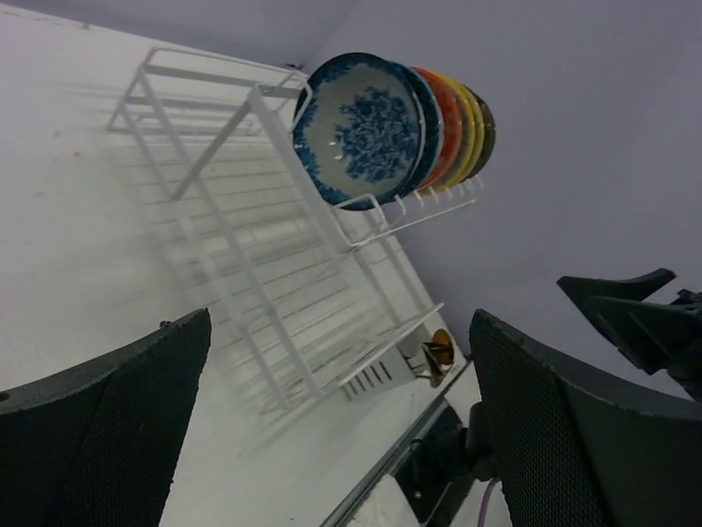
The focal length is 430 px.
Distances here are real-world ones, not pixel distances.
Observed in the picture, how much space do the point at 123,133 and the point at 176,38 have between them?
0.841 ft

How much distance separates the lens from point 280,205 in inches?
26.67

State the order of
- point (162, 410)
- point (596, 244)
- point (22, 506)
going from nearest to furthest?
point (22, 506)
point (162, 410)
point (596, 244)

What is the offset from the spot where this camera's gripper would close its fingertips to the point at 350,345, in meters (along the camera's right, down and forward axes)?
(-0.003, 0.093, 0.496)

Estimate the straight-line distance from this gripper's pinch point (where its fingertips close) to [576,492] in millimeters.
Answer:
88

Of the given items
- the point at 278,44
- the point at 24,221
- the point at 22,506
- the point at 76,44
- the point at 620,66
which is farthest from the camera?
the point at 278,44

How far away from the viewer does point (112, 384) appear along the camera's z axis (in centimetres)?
9.3

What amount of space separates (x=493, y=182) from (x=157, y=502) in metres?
0.789

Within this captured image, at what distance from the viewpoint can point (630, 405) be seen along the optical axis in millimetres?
67

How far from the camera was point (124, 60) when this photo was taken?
0.587m

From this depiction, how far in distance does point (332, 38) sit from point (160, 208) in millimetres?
608

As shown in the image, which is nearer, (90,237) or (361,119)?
(361,119)

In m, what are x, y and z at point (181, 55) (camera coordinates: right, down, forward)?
(-0.284, -0.340, 0.680)

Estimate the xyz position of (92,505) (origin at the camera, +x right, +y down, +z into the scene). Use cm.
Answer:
(-5.4, 4.9, 8.6)

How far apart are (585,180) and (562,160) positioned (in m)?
0.051

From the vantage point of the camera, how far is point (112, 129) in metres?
0.520

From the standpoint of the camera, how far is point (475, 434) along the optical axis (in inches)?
22.35

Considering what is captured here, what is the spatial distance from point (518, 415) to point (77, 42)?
680 mm

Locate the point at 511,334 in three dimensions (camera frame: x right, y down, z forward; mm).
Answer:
(41, 18, 114)

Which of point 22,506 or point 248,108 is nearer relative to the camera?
point 22,506

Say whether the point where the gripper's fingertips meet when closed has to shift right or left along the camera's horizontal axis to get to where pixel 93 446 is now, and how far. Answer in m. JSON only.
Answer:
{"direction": "left", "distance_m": 0.046}

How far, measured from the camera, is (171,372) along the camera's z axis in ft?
0.396

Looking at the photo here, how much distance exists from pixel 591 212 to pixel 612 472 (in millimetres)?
762

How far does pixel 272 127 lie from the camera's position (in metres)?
0.350

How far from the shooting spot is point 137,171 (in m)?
0.518

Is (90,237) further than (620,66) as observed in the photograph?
No

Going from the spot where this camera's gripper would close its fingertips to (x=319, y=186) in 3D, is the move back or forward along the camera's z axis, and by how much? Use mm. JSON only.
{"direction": "forward", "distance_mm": 223}
